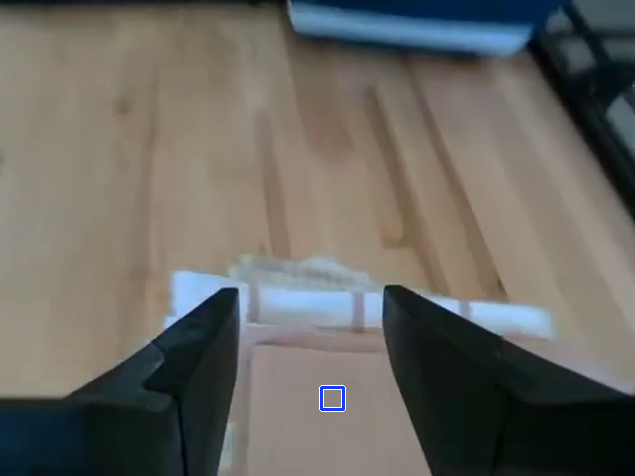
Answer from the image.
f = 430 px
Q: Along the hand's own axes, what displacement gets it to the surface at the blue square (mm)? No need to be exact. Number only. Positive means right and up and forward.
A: [+22, -102, +87]
